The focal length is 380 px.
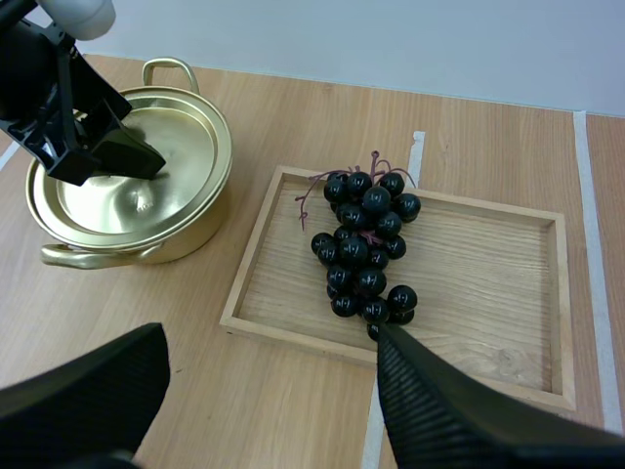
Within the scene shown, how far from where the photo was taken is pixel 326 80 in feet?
1.454

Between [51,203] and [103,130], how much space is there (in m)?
0.097

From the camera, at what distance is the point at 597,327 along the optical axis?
0.298m

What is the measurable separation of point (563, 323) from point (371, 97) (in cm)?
29.5

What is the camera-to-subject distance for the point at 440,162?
1.248 ft

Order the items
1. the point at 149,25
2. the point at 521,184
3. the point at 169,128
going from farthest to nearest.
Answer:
the point at 149,25
the point at 521,184
the point at 169,128

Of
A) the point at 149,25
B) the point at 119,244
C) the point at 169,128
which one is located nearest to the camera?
the point at 119,244

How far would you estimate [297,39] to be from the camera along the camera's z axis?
1.323 feet

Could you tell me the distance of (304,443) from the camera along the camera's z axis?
0.274m

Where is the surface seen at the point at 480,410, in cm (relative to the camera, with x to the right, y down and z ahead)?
(2.9, 3.0, 6.5)

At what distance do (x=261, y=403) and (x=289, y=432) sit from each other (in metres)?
0.030

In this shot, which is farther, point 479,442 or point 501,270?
point 501,270

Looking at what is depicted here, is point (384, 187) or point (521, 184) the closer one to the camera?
point (384, 187)

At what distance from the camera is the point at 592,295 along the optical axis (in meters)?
0.309

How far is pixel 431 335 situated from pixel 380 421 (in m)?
0.075

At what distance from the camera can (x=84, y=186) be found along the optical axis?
305 millimetres

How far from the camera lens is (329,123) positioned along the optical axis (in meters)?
0.414

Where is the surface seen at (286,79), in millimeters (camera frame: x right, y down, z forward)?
(-34, -189, 450)

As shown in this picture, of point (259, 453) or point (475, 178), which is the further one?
point (475, 178)

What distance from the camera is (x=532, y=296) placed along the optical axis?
305mm

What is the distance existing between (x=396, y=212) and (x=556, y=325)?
14.7 cm

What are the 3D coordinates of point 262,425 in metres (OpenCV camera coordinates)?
(-0.039, 0.140, 0.281)

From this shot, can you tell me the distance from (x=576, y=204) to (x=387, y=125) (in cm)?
19.8
